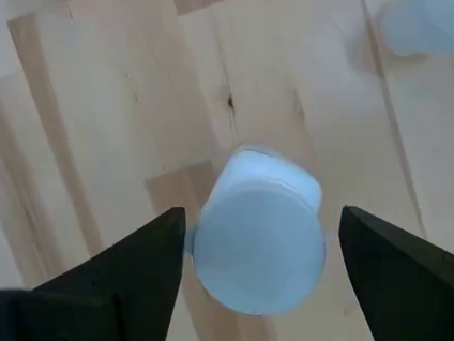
> If the image gets a direction arrow showing which way the gripper must move to reach the pale bottle at pixel (452, 11), does it point left or right?
Right.
> If this photo is mirrored horizontally, which side of the white cap at pixel (259, 231) will the pale bottle at pixel (452, 11) be on, right or left?
Left.
